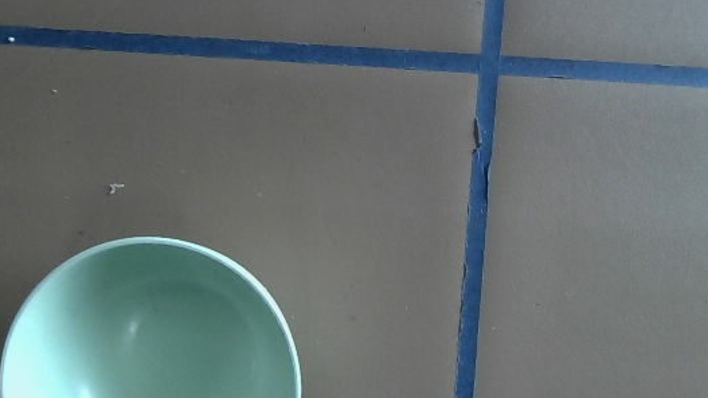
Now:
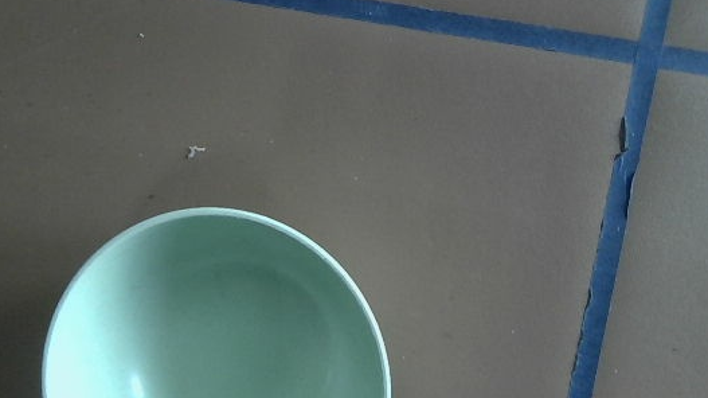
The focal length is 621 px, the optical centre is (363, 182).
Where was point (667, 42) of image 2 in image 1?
[503, 52]
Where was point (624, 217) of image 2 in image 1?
[485, 200]
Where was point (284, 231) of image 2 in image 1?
[198, 251]
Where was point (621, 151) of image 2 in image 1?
[476, 146]
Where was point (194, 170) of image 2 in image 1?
[116, 205]
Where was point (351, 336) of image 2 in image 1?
[268, 330]
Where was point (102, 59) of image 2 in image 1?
[21, 116]
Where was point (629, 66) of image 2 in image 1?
[475, 75]
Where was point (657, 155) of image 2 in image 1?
[506, 147]
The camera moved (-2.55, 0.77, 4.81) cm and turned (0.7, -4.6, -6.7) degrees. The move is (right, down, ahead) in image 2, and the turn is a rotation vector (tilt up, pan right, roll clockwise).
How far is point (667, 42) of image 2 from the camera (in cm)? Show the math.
Same point in image 1: (503, 52)
Lens distortion: small
Without the rotation = (503, 52) rotated by (-0.7, 4.6, 6.7) degrees = (570, 78)
Disparity in x = 570 - 667 = -97 px
Pixels from centre = 570 - 363 = 207 px
Depth = (focal length · move right - pixels from centre · move ahead) / disparity = (621 · (-2.55) - 207 · 4.81) / (-97) = (-1583.55 - 995.67) / (-97) = -2579.22 / (-97) = 26.6 cm
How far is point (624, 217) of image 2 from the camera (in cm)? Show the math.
Same point in image 1: (485, 200)
Lens distortion: small
Without the rotation = (485, 200) rotated by (-0.7, 4.6, 6.7) degrees = (534, 225)
Disparity in x = 534 - 624 = -90 px
Pixels from centre = 534 - 363 = 171 px
Depth = (focal length · move right - pixels from centre · move ahead) / disparity = (621 · (-2.55) - 171 · 4.81) / (-90) = (-1583.55 - 822.51) / (-90) = -2406.06 / (-90) = 26.7 cm
